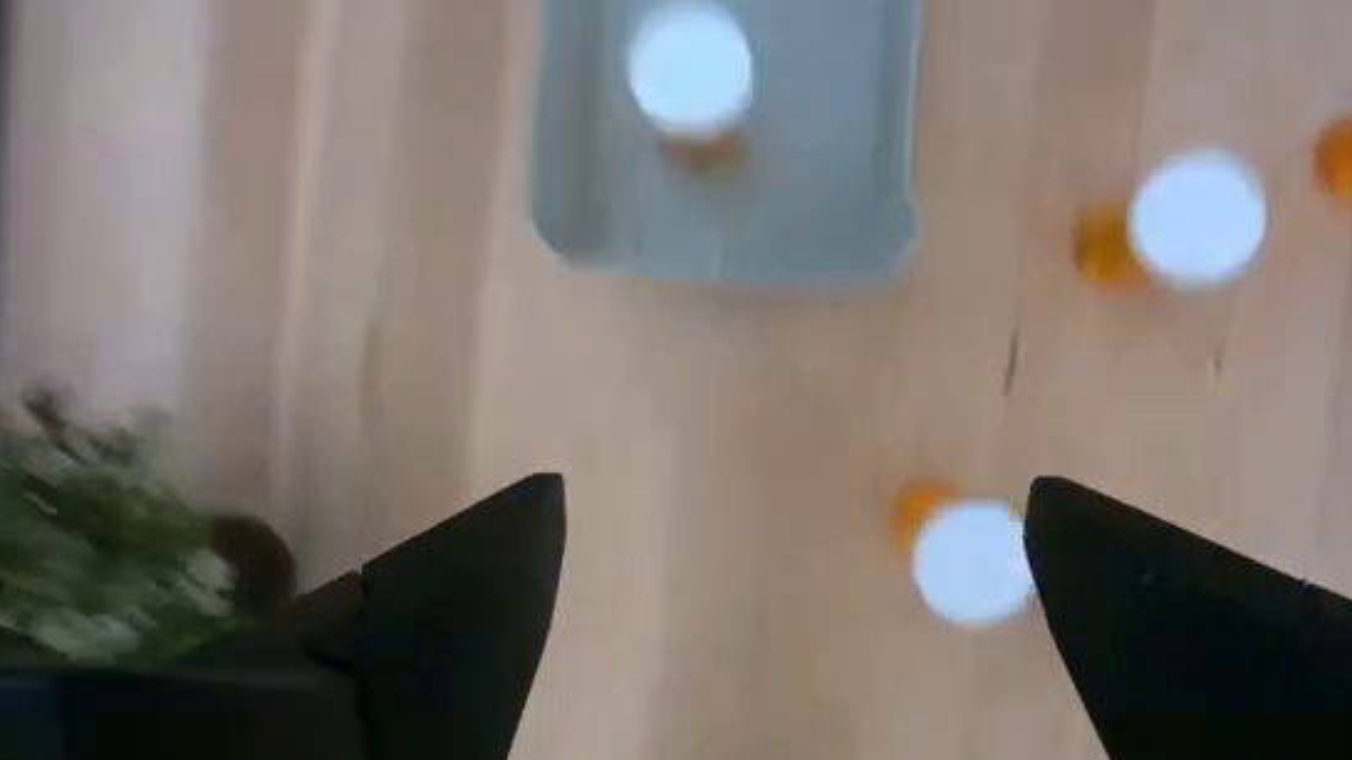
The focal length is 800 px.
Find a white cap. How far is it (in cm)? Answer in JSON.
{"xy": [1199, 209], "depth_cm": 29.4}
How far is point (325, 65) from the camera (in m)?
0.364
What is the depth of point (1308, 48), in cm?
35.1
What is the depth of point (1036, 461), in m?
0.362
